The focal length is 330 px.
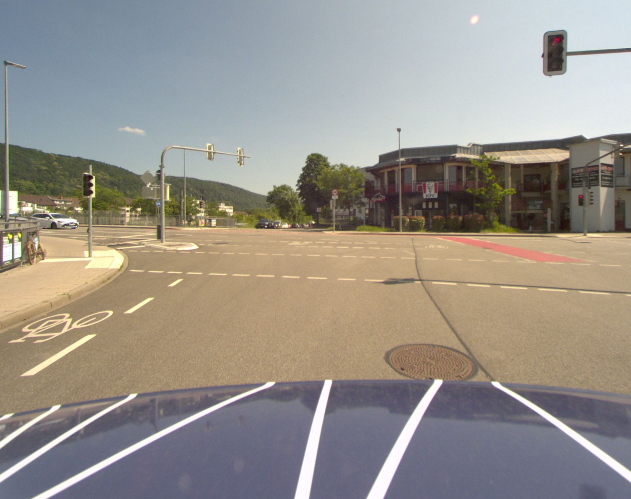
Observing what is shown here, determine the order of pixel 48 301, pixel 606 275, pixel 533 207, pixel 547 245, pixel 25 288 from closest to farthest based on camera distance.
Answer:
pixel 48 301 < pixel 25 288 < pixel 606 275 < pixel 547 245 < pixel 533 207

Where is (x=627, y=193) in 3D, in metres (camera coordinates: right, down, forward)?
(28.31, -5.06, 27.88)

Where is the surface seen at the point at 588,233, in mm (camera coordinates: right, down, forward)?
(22497, -1357, 25797)

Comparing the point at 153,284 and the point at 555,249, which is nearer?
the point at 153,284

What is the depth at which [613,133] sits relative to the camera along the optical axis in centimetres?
2754

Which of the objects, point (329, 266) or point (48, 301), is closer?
point (48, 301)

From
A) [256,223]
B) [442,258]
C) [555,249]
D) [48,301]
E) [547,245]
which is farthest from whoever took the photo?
[256,223]

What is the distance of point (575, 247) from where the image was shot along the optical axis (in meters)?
14.3

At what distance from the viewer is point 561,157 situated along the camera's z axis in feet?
93.3

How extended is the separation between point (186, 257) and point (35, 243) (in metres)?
4.57

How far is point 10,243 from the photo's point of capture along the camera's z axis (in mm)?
9253

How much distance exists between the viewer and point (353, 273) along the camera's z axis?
29.2 ft

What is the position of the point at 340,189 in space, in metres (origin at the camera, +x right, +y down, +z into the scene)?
(2.97, -6.87, 36.31)

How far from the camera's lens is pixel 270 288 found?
24.6ft

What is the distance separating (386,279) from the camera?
8.16 metres

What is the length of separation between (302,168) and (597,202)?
124ft

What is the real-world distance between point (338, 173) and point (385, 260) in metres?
28.2

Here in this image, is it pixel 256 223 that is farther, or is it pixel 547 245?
pixel 256 223

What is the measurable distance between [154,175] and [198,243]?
4.48 meters

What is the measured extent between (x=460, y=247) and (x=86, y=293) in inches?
548

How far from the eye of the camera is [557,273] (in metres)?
8.65

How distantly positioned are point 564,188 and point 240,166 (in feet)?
98.9

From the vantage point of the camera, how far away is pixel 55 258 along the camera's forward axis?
42.1 ft
